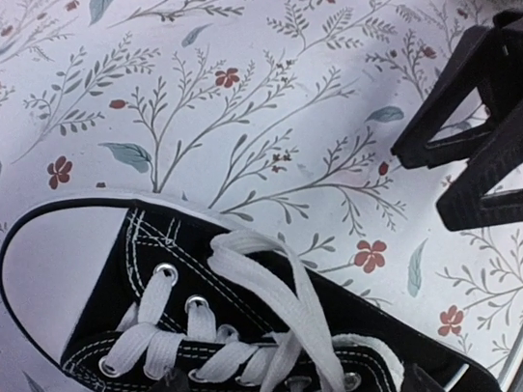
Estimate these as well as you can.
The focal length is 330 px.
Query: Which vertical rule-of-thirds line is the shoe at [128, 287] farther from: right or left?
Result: right
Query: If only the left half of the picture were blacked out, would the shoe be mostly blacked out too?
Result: yes
